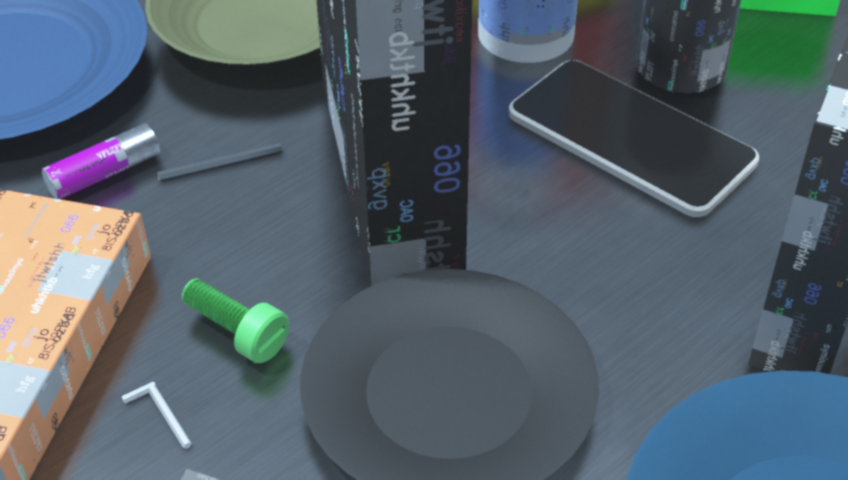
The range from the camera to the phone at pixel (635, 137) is 80.4 centimeters.
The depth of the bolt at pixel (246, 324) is 67.1 centimeters.
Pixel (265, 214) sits 77.0 centimeters from the camera.
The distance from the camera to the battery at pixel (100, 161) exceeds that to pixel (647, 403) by 11.0 centimeters.
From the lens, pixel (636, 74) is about 86.2 centimeters away.
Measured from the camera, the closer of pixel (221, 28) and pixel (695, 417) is pixel (695, 417).
